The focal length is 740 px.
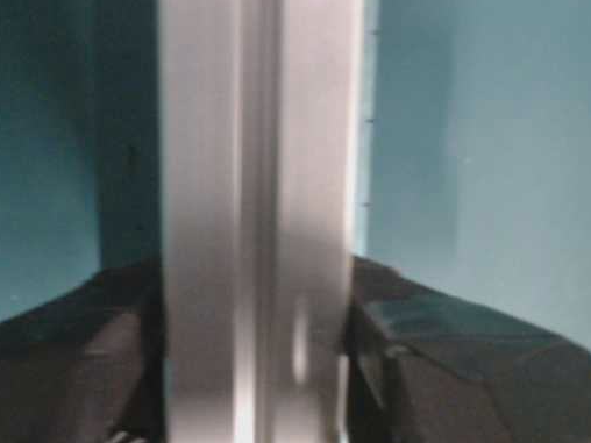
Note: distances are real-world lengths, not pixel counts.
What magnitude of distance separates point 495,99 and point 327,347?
0.080 m

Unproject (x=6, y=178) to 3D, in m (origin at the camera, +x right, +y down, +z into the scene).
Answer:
(-0.064, -0.010, 0.161)

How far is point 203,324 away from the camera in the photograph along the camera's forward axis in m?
0.115

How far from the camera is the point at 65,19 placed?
15.4 centimetres

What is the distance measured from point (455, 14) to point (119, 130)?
7.8 cm

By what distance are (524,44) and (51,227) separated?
113mm

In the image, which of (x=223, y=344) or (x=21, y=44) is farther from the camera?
(x=21, y=44)

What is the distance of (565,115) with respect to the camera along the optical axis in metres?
0.170

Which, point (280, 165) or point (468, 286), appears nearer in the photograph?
point (280, 165)

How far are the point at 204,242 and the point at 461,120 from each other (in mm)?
80

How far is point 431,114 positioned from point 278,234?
0.226ft

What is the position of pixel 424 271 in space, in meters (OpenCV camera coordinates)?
(0.030, 0.012, 0.176)

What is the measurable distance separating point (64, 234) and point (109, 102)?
32mm

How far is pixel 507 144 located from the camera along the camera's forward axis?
0.171 m

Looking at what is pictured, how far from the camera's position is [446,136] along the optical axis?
0.556 feet

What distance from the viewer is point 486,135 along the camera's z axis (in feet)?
0.557

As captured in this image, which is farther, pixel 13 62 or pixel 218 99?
pixel 13 62

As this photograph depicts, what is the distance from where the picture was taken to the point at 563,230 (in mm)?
176

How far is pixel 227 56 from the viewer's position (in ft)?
0.359

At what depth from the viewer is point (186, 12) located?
0.108 metres

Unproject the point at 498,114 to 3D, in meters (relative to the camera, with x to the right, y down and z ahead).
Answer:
(0.046, -0.024, 0.169)
